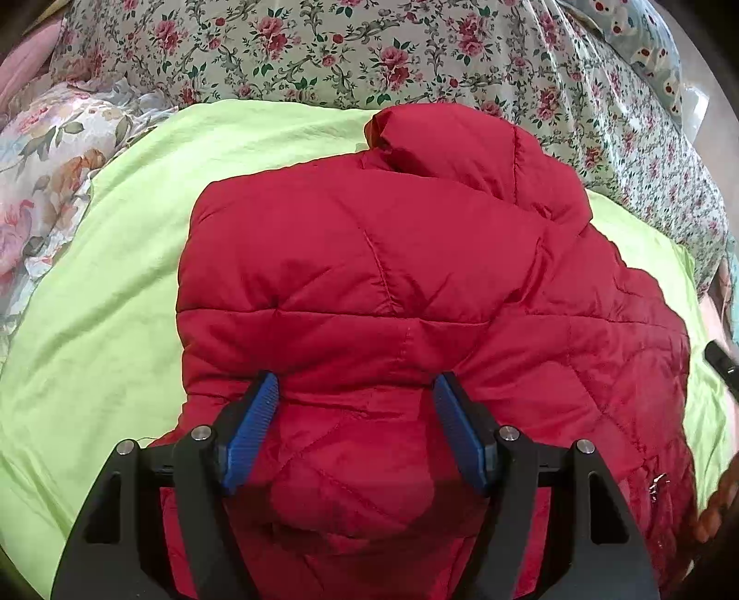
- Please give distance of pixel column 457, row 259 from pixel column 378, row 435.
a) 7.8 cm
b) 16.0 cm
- a
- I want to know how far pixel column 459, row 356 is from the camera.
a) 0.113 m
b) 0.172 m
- a
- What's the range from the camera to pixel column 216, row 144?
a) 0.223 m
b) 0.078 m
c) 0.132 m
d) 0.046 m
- a
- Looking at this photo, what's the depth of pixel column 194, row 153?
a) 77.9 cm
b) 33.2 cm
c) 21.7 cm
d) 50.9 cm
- c
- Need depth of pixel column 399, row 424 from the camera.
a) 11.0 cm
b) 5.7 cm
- a
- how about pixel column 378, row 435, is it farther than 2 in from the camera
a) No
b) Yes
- b
